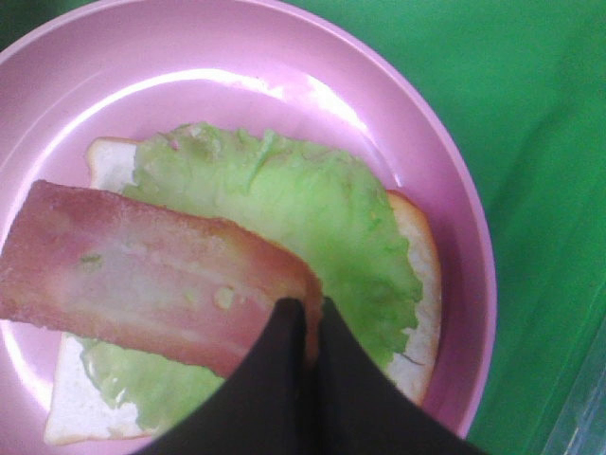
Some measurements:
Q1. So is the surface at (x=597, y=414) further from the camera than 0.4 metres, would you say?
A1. no

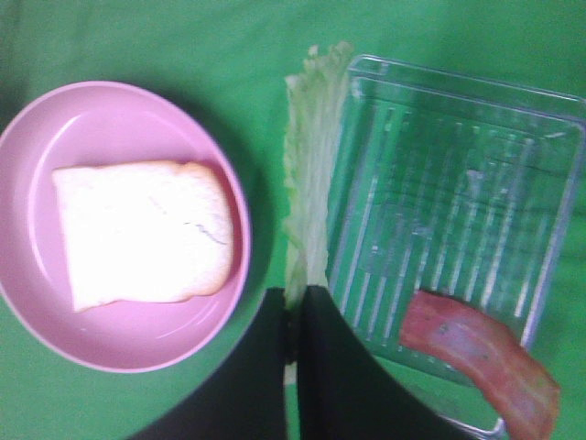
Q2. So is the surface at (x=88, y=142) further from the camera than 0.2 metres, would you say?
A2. yes

